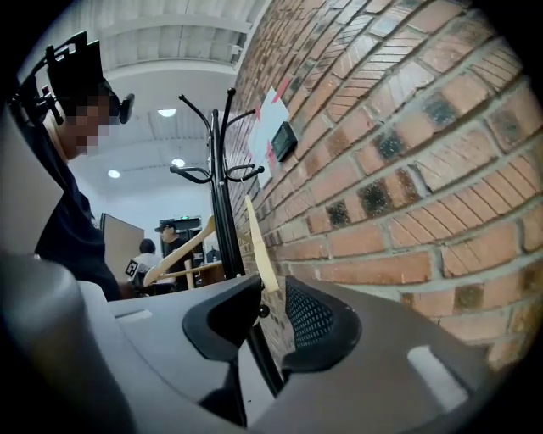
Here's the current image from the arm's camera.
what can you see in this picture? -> a brick wall, a black coat rack, some people, ceiling lights, something light wooden and a gripper in front.
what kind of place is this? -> an indoor room, maybe an office or workshop
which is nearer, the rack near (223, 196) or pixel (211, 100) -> Should be the rack near (223, 196).
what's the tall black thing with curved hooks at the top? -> a coat rack
